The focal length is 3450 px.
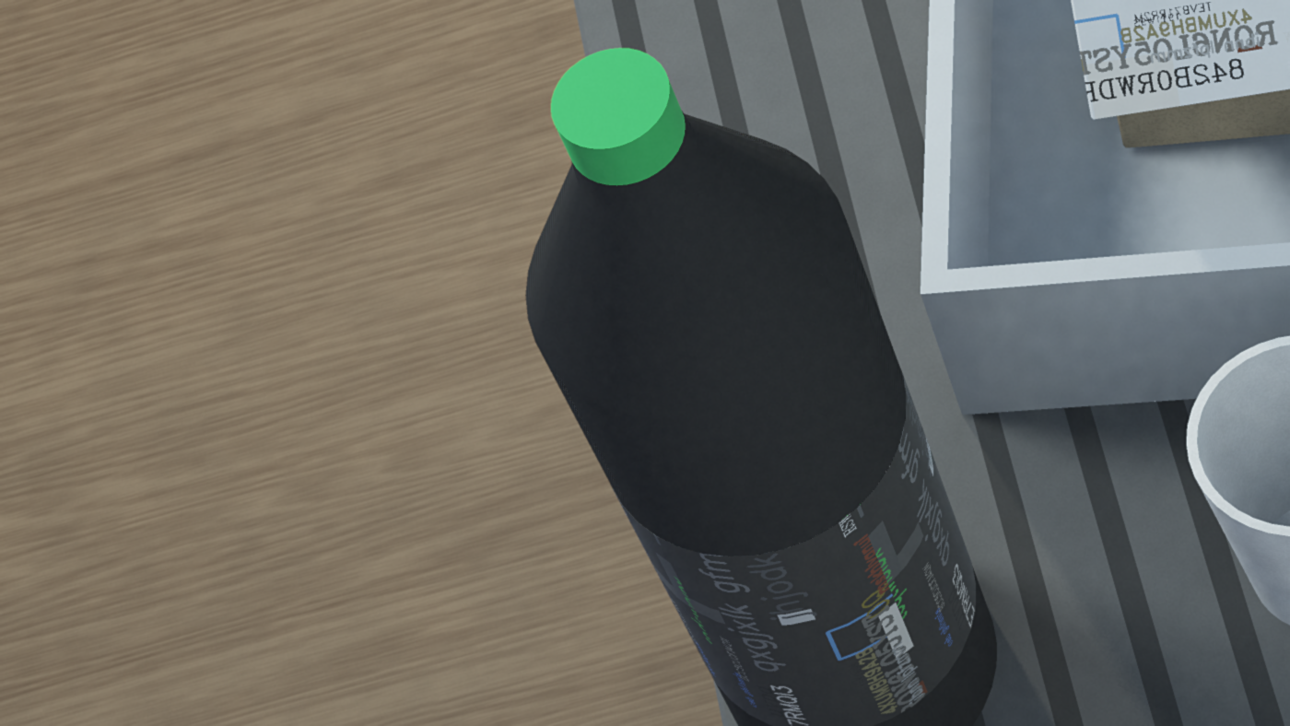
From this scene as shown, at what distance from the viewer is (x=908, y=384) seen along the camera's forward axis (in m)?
1.145

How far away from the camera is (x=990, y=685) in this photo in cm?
107.8

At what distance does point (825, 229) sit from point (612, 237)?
62 millimetres

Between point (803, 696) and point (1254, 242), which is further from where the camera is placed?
point (1254, 242)

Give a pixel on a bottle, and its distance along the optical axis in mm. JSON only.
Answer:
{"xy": [753, 414], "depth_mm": 887}

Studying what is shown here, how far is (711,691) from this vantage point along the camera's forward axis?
5.881 feet

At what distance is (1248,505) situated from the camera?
3.485 feet

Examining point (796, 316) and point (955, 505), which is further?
point (955, 505)

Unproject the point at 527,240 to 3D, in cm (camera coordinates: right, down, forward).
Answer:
(-6.7, -7.0, 197.4)

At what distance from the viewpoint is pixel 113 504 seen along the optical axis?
6.398 feet

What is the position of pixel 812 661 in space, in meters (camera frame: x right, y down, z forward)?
(0.049, 0.086, 0.999)

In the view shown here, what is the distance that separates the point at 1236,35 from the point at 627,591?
0.856 metres

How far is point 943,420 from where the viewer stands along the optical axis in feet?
3.723

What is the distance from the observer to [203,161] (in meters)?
2.065

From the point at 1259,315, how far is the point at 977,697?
0.147 meters

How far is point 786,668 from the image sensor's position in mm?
1004

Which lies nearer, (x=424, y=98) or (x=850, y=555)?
(x=850, y=555)

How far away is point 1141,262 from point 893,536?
14.5cm
